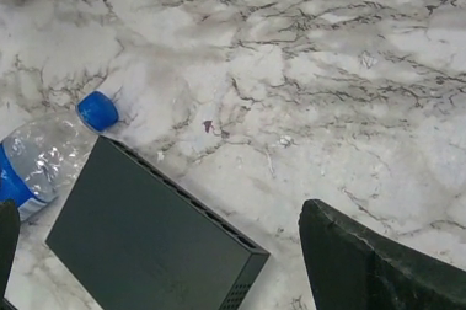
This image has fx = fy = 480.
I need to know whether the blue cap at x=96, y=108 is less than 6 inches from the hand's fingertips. no
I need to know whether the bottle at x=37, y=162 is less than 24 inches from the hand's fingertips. yes
